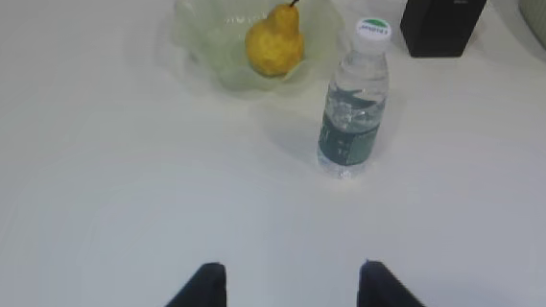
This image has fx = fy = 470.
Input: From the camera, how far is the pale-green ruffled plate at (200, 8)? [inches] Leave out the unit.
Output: 23.7
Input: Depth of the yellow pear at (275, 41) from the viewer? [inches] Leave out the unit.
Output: 21.7
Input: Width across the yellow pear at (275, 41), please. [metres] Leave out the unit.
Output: 0.070
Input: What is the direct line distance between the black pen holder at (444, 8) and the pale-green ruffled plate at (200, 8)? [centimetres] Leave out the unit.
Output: 30.3
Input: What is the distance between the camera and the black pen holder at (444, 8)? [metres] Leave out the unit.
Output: 0.578
